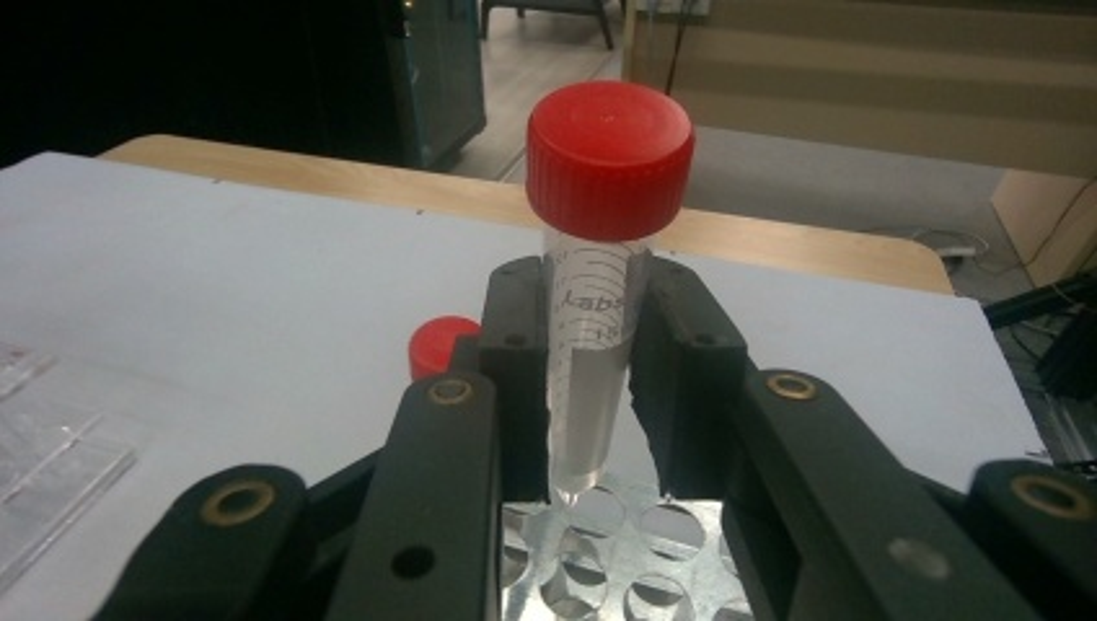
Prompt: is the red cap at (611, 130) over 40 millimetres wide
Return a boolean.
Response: false

